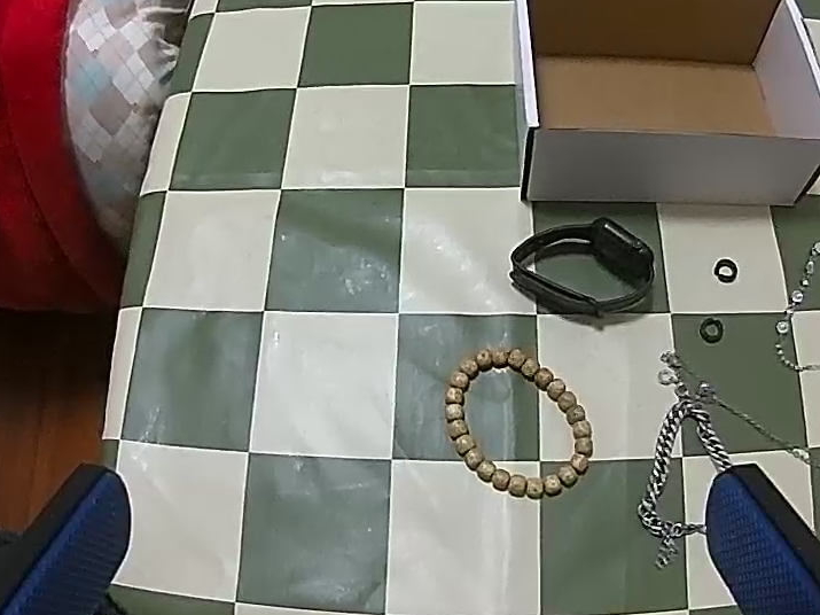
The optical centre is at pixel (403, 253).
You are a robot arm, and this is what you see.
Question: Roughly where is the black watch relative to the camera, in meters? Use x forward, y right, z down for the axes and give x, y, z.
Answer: (0.373, 0.109, -0.008)

